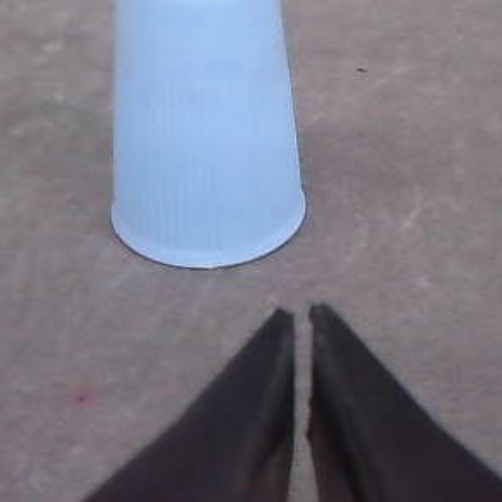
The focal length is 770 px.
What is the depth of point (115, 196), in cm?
31.8
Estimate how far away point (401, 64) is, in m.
0.465
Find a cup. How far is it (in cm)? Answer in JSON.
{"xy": [208, 172], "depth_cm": 28.9}
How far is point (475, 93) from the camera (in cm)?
43.6
